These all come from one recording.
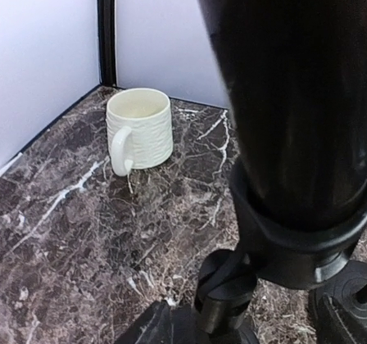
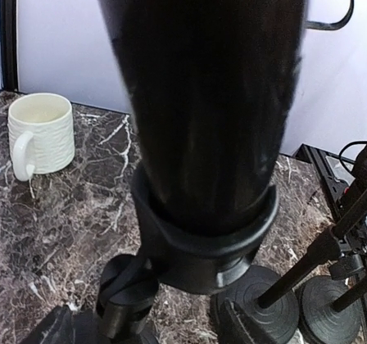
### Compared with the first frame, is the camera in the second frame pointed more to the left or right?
Right.

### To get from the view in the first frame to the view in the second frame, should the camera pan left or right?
Right.

